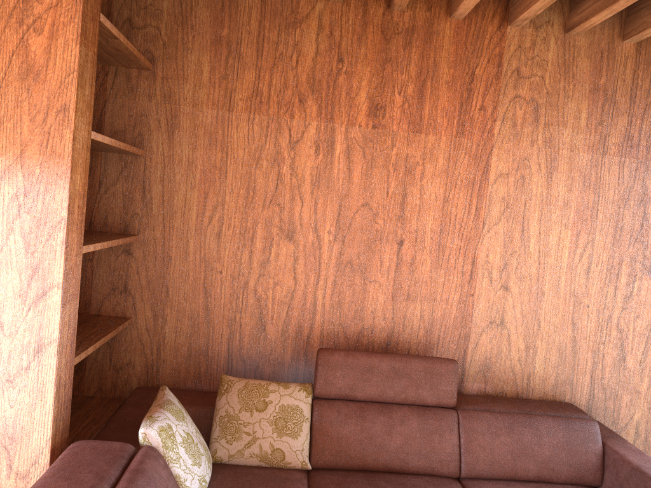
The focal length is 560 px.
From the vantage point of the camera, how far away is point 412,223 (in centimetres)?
264

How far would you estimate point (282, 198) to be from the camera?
102 inches

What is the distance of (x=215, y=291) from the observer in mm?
2593

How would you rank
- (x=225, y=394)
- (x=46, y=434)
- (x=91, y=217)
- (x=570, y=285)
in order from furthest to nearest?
(x=570, y=285)
(x=91, y=217)
(x=225, y=394)
(x=46, y=434)

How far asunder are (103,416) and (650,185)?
2.71m

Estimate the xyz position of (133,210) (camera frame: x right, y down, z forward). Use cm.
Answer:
(-91, -17, 254)

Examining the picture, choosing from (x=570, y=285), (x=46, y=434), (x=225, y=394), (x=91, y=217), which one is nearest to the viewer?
(x=46, y=434)

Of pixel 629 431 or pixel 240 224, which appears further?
pixel 629 431

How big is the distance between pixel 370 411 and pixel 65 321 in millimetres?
1263

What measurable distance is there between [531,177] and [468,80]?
545 mm

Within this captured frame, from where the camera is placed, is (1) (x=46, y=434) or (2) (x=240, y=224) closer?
(1) (x=46, y=434)

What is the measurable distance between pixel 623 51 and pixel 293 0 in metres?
1.57

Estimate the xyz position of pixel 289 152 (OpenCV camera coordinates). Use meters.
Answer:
(-0.21, -0.43, 2.57)

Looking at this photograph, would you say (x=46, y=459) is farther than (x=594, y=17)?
No

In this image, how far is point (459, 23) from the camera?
2.59m

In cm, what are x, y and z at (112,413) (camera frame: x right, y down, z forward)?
(-95, 71, 241)

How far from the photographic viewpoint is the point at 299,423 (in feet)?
7.58

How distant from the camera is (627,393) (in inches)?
110

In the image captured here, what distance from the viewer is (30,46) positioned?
166 centimetres

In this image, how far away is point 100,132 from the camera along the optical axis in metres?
2.50

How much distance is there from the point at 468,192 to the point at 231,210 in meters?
1.10

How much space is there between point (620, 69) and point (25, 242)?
261cm

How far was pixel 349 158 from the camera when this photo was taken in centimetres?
260
